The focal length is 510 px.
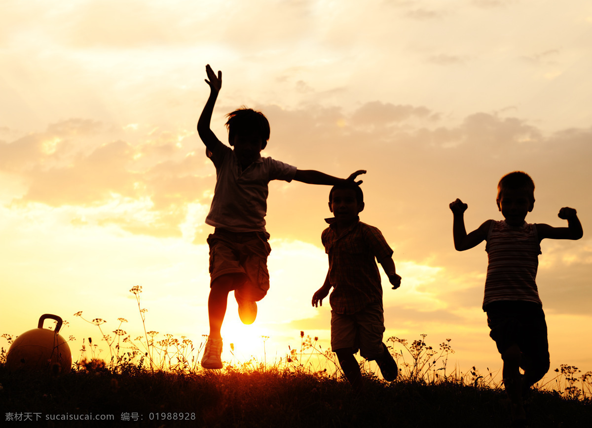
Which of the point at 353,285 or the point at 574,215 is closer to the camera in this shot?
the point at 574,215

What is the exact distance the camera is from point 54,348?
623cm

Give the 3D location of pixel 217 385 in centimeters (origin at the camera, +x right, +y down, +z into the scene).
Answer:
(-80, 177, 527)

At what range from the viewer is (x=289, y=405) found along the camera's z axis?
4965 millimetres

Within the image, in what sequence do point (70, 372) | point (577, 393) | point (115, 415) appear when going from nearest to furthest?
point (115, 415), point (70, 372), point (577, 393)

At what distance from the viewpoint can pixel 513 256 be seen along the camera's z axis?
5.33 metres

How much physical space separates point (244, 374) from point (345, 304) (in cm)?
144

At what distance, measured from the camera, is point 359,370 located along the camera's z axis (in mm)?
6027

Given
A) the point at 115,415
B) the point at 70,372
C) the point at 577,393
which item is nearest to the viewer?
the point at 115,415

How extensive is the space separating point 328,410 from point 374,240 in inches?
84.8

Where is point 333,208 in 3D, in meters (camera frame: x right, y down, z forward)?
(0.48, -0.07, 6.54)

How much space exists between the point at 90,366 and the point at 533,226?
4901mm

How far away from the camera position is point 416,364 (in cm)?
650

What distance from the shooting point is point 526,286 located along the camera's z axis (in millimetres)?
5219

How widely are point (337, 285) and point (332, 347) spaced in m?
0.76

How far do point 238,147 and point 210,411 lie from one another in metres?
2.93

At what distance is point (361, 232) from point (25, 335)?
4.53 metres

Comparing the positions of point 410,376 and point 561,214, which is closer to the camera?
point 561,214

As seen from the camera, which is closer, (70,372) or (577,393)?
(70,372)

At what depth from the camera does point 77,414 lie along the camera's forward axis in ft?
14.5

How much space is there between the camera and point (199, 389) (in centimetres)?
511

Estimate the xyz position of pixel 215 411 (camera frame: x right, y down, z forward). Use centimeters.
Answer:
(-74, 181, 468)

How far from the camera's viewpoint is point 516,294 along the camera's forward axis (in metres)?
5.18
